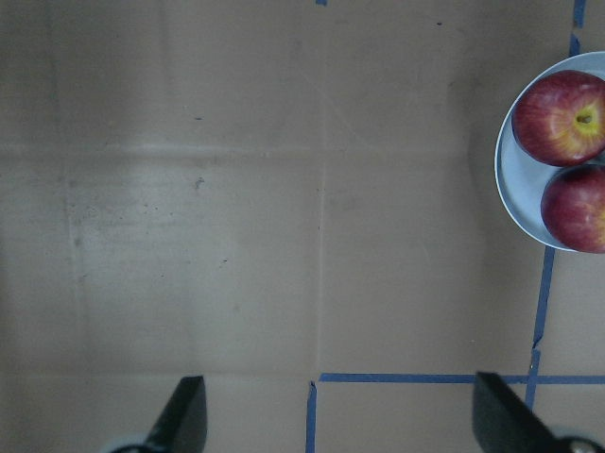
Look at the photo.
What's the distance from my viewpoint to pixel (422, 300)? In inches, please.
17.8 in
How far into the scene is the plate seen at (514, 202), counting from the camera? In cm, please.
42.0 cm
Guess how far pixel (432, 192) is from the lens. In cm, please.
42.9 cm
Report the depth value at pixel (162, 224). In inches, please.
17.1 in
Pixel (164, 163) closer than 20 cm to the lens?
No
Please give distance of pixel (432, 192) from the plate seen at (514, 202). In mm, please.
78 mm
